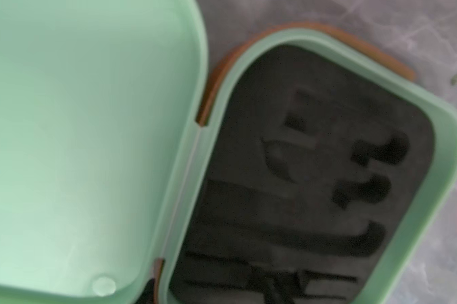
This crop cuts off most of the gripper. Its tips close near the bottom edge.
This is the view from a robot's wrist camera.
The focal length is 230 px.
> How much more forward travel do the fingers need to be level with the mint green case @ column 12, row 123 in inches? Number only.
0.2
> What left-right and up-down translation of the end effector aligns it with the mint green case @ column 12, row 123, leaving depth alone in inches?
left 2.3, up 2.6
